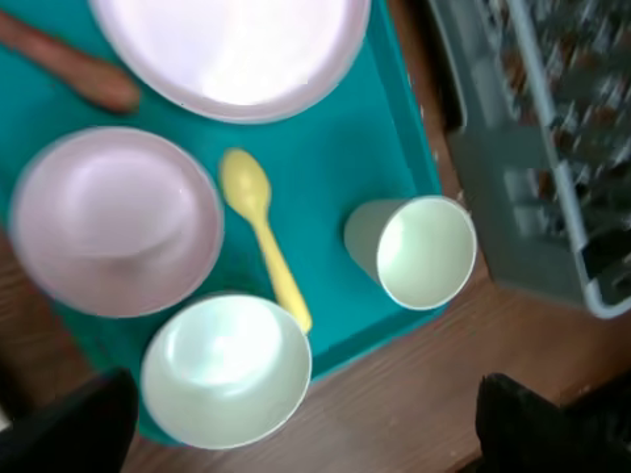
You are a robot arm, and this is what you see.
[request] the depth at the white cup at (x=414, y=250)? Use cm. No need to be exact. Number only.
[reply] 32
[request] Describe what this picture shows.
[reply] A teal tray on a wooden surface holds pale pink and whitish dishes, a yellow spoon and a brown-handled item, with a grey rack or basket beside it.
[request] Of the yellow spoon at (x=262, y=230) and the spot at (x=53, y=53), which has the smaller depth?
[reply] spot at (x=53, y=53)
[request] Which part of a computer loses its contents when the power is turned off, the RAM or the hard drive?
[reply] The RAM
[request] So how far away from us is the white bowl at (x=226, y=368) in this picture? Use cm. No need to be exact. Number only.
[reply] 33
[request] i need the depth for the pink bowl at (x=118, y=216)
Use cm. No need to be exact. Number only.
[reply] 30
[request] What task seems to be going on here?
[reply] Sorting or tidying dishes
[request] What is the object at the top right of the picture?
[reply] A grey rack or basket
